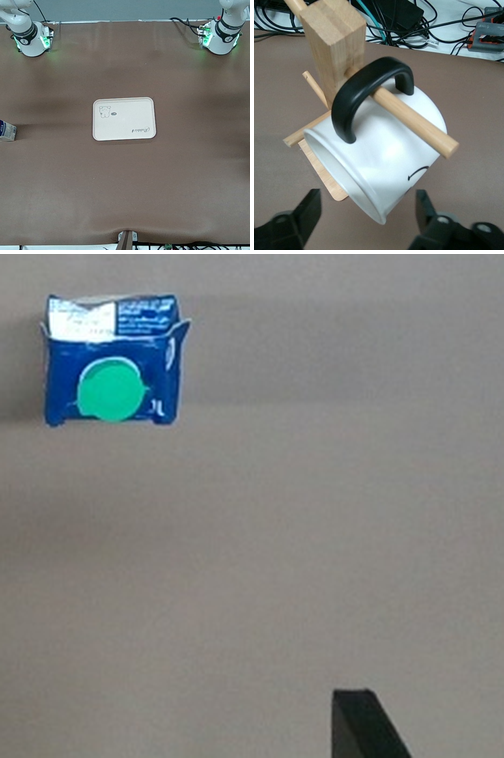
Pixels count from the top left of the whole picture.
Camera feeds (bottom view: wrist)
Input: The milk located at x=112, y=362 — how wide is it in reality, in cm? Digits only.
Output: 7
Input: camera to the milk located at x=112, y=362 distance pls
I need it in cm. Digits only.
Output: 42
